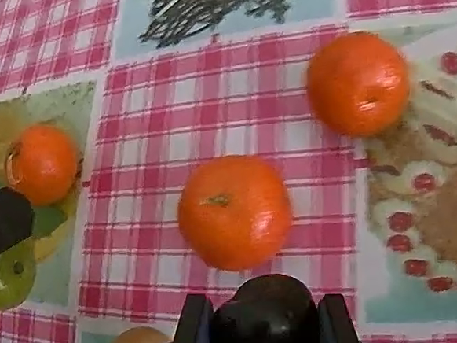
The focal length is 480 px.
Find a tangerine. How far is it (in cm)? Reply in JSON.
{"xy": [232, 203], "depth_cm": 15.0}
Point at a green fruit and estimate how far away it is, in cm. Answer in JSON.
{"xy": [1, 282], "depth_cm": 13.9}
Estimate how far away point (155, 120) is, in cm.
21.0
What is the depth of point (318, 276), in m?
0.167
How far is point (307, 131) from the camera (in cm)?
18.3
